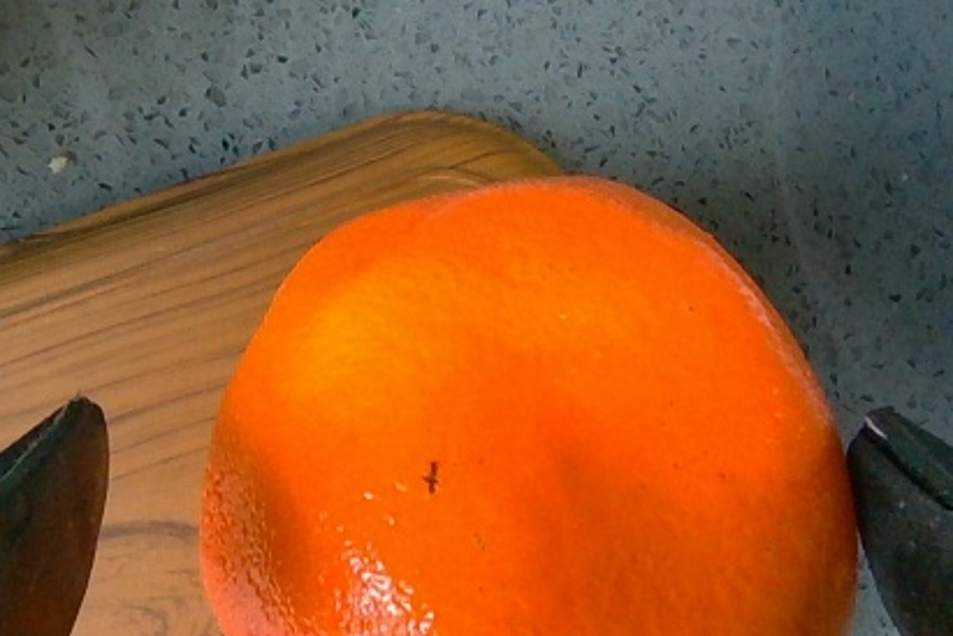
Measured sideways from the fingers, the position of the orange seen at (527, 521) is 4 mm right.
